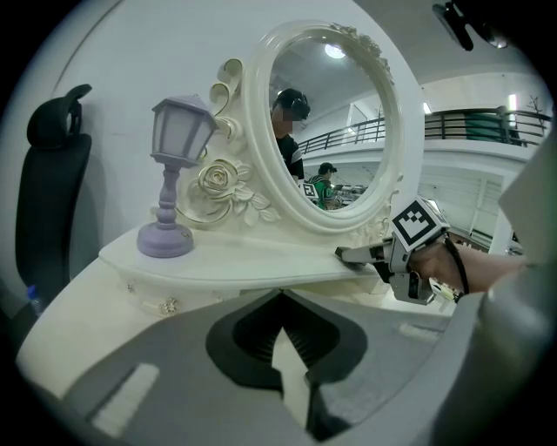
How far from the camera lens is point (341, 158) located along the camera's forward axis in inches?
141.18

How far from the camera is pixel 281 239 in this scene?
288 mm

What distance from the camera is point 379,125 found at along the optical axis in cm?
270.2

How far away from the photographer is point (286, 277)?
17.0 centimetres

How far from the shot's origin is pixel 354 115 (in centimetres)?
311.9

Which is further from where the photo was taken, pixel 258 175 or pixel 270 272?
pixel 258 175

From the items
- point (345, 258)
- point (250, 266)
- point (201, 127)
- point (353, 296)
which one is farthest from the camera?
point (353, 296)

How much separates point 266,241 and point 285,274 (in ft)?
0.36

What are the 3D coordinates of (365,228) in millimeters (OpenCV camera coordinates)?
(276, 15, 378)

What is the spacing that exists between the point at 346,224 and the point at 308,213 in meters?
0.13

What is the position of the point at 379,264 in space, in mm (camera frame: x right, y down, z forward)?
(190, 76, 207)

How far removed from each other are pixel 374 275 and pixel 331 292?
0.378 ft

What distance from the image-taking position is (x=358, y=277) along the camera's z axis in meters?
0.24

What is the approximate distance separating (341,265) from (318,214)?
0.400 ft

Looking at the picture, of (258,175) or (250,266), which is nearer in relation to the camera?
(250,266)

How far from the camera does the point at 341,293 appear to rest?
30.3 centimetres

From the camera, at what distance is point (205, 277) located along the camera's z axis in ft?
0.40
